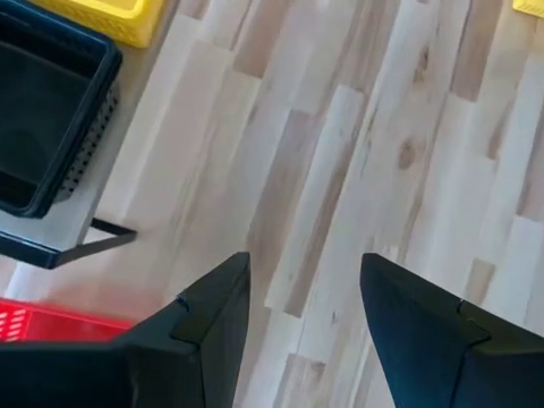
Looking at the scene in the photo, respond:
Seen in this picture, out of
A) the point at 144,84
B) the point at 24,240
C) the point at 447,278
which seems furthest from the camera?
the point at 447,278

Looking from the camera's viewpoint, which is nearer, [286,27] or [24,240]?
[24,240]

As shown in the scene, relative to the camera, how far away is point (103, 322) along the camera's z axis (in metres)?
0.38

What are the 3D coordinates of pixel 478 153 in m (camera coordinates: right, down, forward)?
(0.263, -0.064, 0.458)

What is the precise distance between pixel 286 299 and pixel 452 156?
0.27m

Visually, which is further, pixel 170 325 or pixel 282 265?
pixel 282 265

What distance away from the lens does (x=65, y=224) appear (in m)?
0.26

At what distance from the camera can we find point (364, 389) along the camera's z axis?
41.7cm

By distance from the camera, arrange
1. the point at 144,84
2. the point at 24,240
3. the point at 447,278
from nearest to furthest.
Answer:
the point at 24,240
the point at 144,84
the point at 447,278

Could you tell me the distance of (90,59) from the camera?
237 mm

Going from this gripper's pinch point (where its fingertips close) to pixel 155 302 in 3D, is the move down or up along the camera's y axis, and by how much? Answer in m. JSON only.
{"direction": "down", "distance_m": 0.088}

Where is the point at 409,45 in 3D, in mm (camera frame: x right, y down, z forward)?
(175, -201, 463)

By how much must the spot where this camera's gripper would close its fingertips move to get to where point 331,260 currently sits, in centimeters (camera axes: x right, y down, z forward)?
(5.7, 4.5, 31.8)

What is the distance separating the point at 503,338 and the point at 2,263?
0.47 meters

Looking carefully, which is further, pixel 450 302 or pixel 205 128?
pixel 205 128

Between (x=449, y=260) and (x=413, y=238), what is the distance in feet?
0.17

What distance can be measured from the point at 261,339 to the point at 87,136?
287mm

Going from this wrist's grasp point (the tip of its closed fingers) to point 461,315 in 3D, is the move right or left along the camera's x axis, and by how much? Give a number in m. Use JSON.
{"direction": "right", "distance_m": 0.023}

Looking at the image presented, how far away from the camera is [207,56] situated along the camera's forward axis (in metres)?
0.43

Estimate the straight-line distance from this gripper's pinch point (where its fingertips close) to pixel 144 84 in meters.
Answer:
0.24

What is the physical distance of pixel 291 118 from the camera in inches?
17.25

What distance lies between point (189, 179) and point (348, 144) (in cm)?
19.2

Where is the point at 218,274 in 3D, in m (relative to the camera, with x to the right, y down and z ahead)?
(-0.013, 0.017, 0.088)

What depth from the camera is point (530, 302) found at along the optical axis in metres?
0.45

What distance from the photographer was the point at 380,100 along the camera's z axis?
45.2 cm

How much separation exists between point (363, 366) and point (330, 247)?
0.14m

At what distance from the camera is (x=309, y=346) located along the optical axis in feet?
1.36
